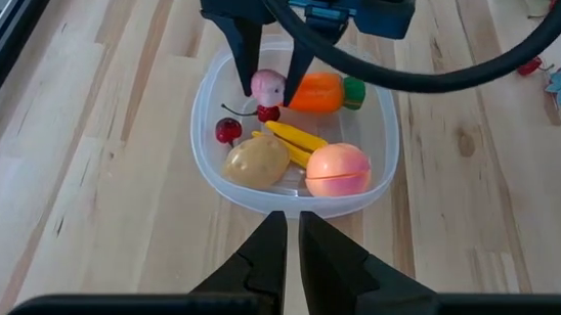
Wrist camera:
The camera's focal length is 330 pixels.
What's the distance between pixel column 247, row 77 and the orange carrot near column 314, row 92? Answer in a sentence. They're about 72 mm apart.
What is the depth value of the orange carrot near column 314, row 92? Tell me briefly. Roughly 307 mm.
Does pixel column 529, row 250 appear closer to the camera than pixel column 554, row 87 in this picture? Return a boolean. true
